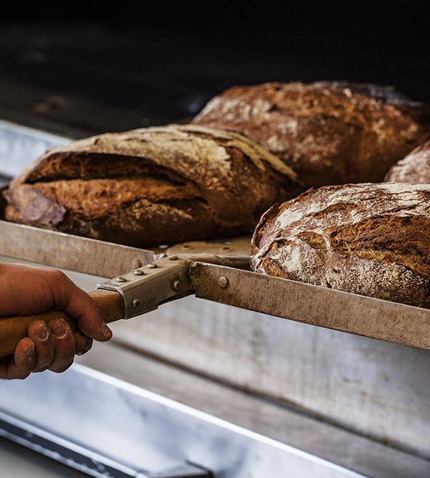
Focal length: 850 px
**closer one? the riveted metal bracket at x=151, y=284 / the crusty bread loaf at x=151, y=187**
The riveted metal bracket.

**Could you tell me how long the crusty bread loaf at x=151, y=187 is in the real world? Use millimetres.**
Approximately 299 mm.

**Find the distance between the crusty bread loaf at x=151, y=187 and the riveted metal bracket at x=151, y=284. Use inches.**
Approximately 8.0 in.

